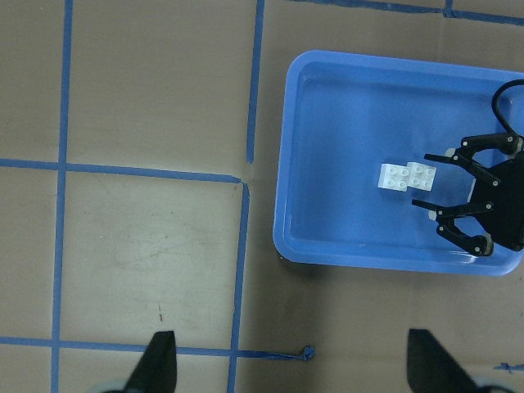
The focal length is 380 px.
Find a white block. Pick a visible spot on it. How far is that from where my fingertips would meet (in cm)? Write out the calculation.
Where the fingertips would meet: pixel (293, 334), depth ≈ 16.0 cm
White block: pixel (394, 178), depth ≈ 49.5 cm
Ahead = object depth - fingertip depth = 49.5 - 16.0 = 33.5 cm
Right of the fingertips ≈ 15.7 cm
Down from the fingertips ≈ -8.4 cm
Distance = √(ahead² + right² + down²) = √(33.5² + 15.7² + (-8.4)²) = 37.9 cm
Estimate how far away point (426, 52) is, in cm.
50.3
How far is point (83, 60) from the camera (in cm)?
48.4
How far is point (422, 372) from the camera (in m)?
0.132
